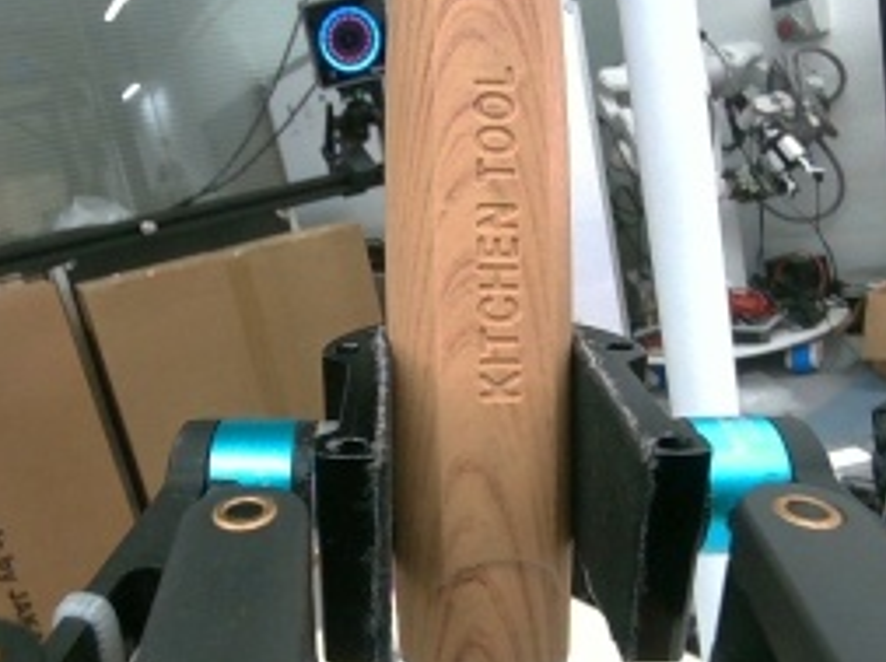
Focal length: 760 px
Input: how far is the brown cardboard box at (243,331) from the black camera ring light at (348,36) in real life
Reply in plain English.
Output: The distance is about 94.3 cm.
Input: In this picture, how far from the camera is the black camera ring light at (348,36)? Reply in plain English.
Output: Its depth is about 118.1 cm.
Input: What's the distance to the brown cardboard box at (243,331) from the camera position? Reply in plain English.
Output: It's 196.0 cm away.
